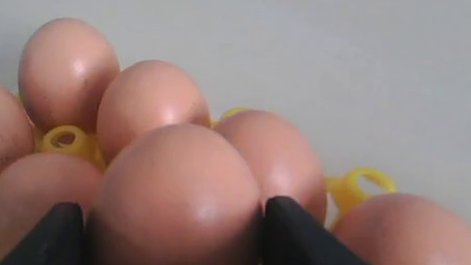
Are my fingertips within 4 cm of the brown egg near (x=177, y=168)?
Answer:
Yes
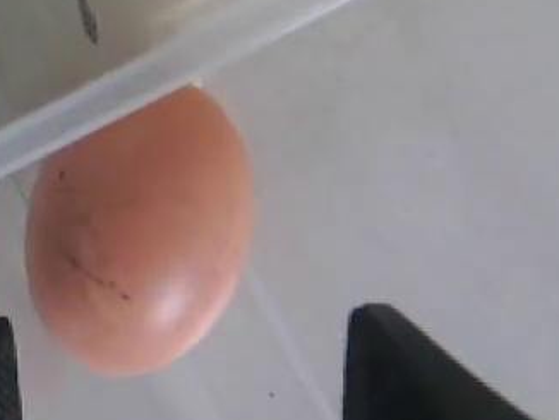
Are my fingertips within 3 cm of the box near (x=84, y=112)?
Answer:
No
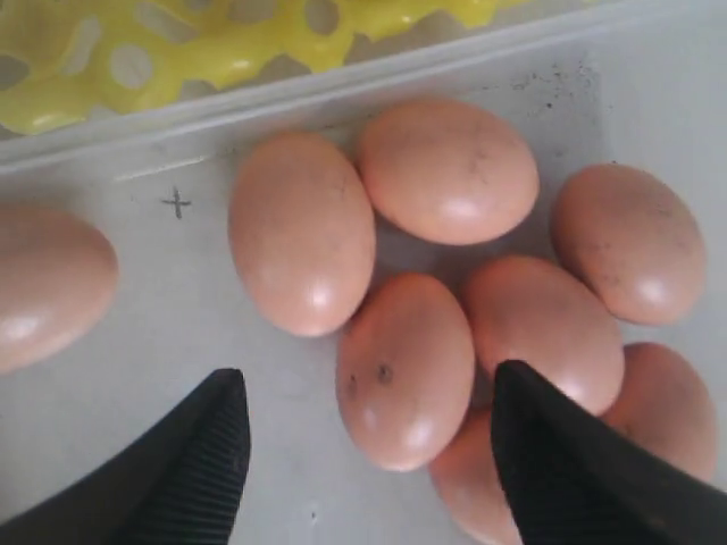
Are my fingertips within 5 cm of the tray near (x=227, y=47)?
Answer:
No
